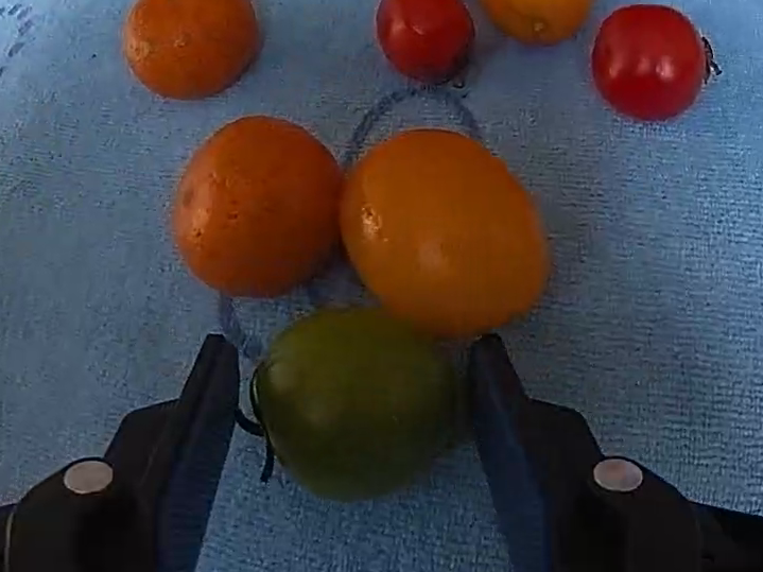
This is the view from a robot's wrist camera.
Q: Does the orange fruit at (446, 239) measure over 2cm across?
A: yes
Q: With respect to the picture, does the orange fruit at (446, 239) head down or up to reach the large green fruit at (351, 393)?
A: down
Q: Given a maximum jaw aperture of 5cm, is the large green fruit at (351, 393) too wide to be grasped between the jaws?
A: no
